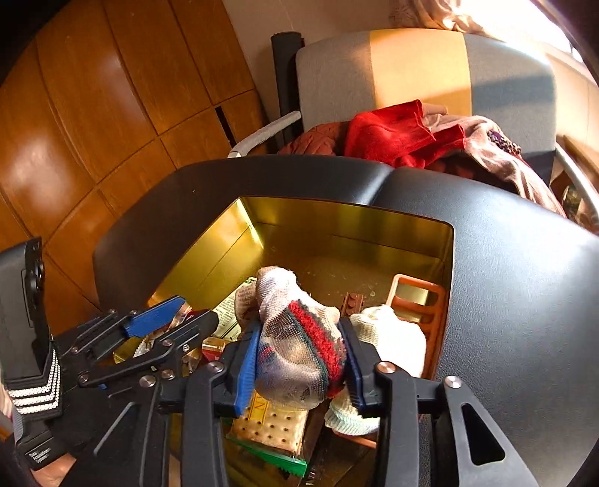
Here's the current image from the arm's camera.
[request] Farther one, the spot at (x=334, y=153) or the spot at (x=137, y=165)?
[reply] The spot at (x=137, y=165) sits farther back.
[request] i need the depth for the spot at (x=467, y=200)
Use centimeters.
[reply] 27.0 cm, roughly.
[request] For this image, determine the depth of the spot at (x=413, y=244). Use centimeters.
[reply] Estimated at 22.0 cm.
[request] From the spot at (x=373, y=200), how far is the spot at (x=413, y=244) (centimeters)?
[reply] I'd say 12.7 cm.
